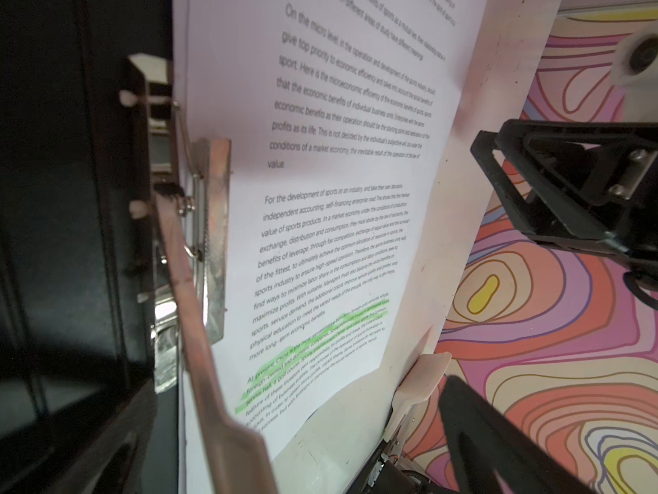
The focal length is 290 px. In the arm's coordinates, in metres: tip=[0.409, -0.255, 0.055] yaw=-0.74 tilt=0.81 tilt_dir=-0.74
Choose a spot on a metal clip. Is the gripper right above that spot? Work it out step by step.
Metal clip: at (213, 230)
Spot straight below the gripper: (224, 337)
Offset right in the picture ≈ 0.001 m
Offset up in the picture ≈ 0.045 m
Picture right, in the arm's axes = (cos(yaw), sin(yaw)) = (cos(-0.74), sin(-0.74)) = (0.738, -0.674)
Picture up, in the arm's axes = (-sin(yaw), cos(yaw)) = (0.674, 0.738)
Move = offset right * picture right + offset up * picture up = 0.001 * (0.738, -0.674) + 0.045 * (0.674, 0.738) = (0.031, 0.033) m
New position = tip + move = (0.409, -0.255) + (0.031, 0.033) = (0.440, -0.222) m
Distance to move = sqrt(0.031^2 + 0.033^2) = 0.045 m
Lined up (within 0.02 m)? 0.045 >= 0.02, so no
